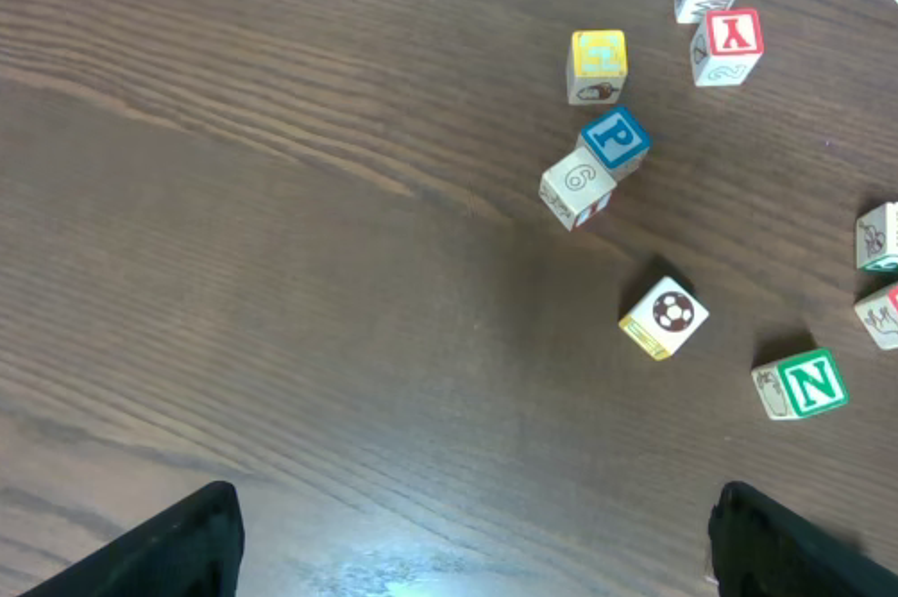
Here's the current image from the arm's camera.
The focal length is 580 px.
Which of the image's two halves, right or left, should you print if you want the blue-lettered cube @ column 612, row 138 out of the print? left
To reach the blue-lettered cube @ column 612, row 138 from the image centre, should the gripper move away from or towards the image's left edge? away from
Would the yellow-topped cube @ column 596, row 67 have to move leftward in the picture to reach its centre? yes
